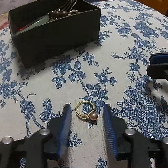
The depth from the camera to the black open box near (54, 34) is 0.153 m.
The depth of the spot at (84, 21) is 0.162 m.
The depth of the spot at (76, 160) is 0.104 m.
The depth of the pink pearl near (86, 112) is 0.132 m.
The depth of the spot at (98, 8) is 0.157 m.
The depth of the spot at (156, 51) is 0.187 m.
